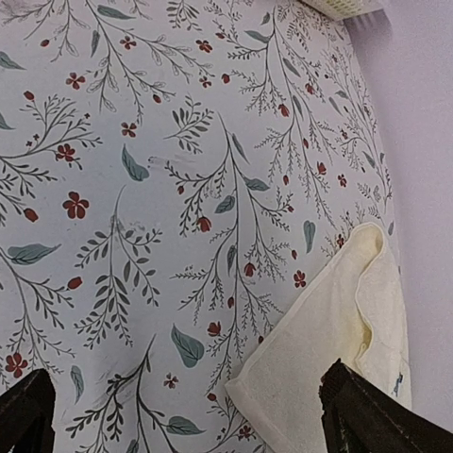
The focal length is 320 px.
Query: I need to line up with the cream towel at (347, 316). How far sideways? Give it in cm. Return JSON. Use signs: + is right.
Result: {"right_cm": 17.0}
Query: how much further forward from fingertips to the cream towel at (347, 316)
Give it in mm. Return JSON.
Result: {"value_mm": 165}
